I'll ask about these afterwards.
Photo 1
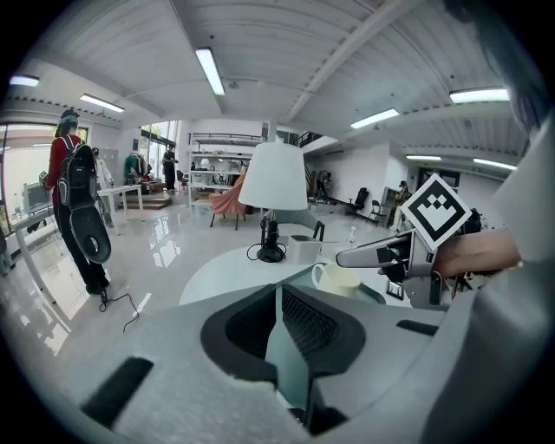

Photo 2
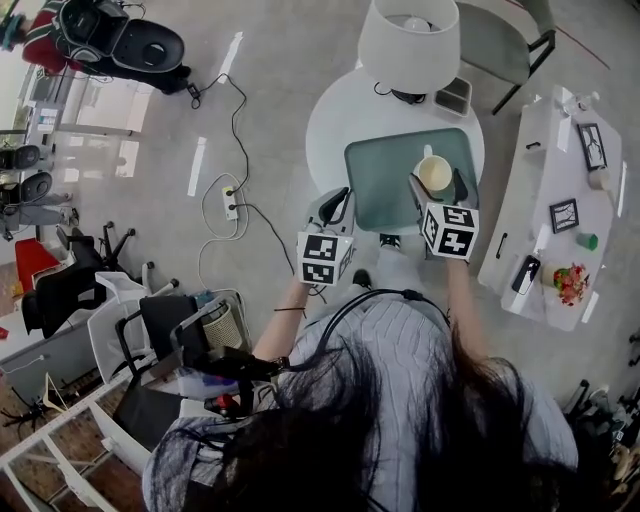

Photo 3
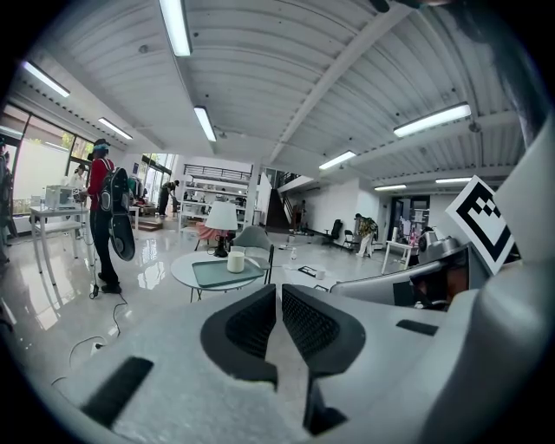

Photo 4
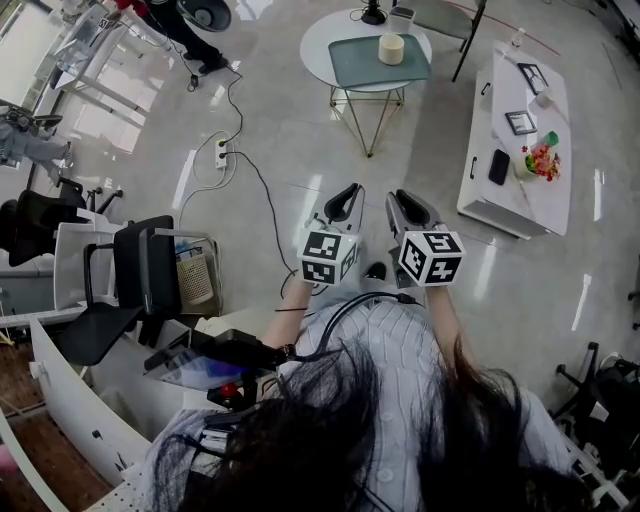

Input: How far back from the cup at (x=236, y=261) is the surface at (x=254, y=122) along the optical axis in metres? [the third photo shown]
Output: 1.80 metres
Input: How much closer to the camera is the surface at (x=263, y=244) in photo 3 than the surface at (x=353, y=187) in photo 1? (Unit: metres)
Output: 2.95 metres
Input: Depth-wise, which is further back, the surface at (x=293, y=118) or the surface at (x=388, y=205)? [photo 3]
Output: The surface at (x=388, y=205)
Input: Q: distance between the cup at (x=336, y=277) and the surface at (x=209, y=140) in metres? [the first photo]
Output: 3.83 metres
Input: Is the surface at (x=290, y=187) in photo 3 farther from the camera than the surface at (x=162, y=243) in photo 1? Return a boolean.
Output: True
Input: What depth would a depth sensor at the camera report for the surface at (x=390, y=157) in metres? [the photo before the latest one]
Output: 2.58 metres
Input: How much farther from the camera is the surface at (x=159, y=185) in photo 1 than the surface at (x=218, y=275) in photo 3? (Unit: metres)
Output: 2.95 metres
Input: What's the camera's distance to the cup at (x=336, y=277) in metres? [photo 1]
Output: 0.25 metres
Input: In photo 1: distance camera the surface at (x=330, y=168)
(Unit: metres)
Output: 5.38 metres
